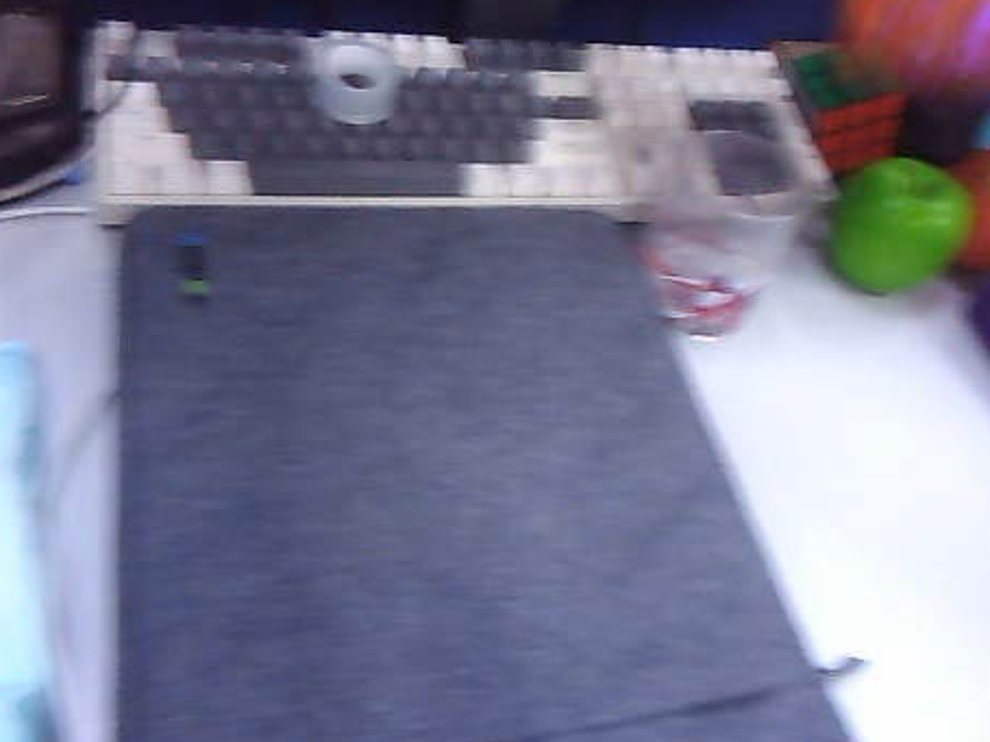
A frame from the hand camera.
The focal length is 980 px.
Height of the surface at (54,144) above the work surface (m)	0.025
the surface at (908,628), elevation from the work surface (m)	0.000
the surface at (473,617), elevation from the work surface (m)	0.022
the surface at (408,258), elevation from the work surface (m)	0.028
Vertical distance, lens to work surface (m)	0.372
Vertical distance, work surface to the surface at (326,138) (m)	0.040
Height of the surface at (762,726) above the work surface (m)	0.023
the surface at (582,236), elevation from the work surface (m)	0.032
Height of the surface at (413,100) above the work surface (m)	0.047
